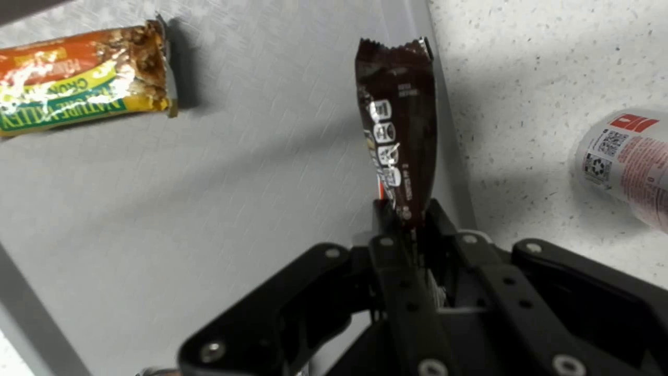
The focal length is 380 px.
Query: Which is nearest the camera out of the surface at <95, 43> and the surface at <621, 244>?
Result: The surface at <95, 43>, it seems.
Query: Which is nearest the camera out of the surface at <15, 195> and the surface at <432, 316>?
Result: The surface at <432, 316>, it seems.
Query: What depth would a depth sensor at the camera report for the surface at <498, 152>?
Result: The surface at <498, 152> sits about 9.2in away.
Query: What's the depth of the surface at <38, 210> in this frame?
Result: It's roughly 9.2in from the lens.
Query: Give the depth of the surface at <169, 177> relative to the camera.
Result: Somewhere near 9.0in.
